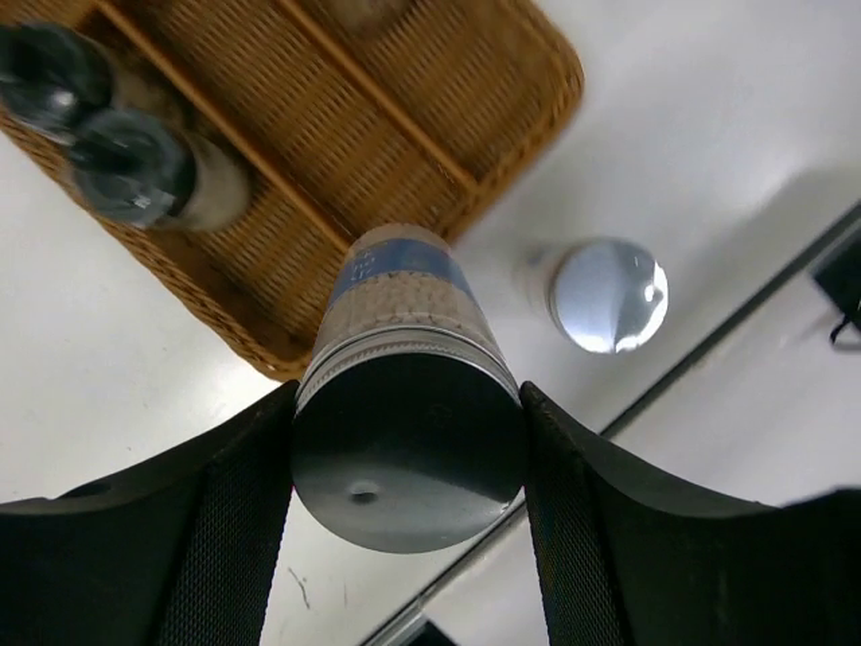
1. Find the true width of the black-lidded jar at pixel x=144, y=174. [centimetres]
5.7
2. Distance from the black-lidded jar at pixel x=144, y=174 to the brown wicker tray at pixel x=339, y=147, in centimetres?
14.6
3. How long do you think the black-lidded jar at pixel x=144, y=174 is, in centimetres?
11.4
